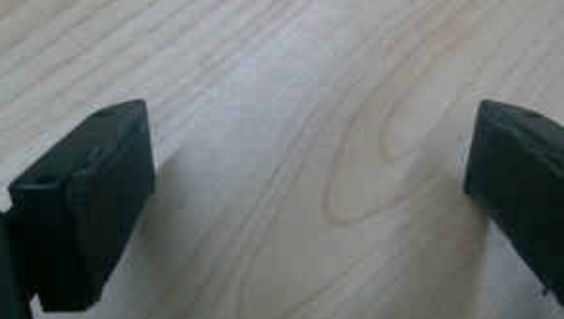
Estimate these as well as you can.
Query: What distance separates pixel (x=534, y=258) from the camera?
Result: 7.4 centimetres
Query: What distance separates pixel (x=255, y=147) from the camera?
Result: 10.7 centimetres
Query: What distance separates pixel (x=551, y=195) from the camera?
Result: 6.7 centimetres
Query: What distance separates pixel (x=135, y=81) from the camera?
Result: 11.4 centimetres
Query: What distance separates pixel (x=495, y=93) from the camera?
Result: 11.4 centimetres
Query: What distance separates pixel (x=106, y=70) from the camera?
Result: 11.5 centimetres
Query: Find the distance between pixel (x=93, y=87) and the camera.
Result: 11.3 centimetres
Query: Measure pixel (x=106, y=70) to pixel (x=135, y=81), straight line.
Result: 0.9 centimetres
